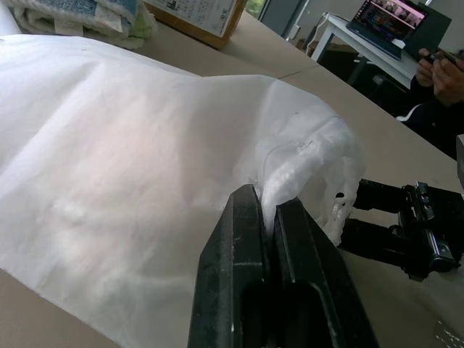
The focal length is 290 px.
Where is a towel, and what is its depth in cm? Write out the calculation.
Pixel: (121, 23)
Edge pixels: (19, 24), (155, 24)
Span in the image = 155 − 19 = 136 px
Physical span ≈ 13.6 cm
Depth = focal length × physical span / span in the image = 290 × 13.6 / 136 = 29.0 cm
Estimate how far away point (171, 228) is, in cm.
9.4
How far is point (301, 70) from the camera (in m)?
0.500
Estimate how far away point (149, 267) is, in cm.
9.1
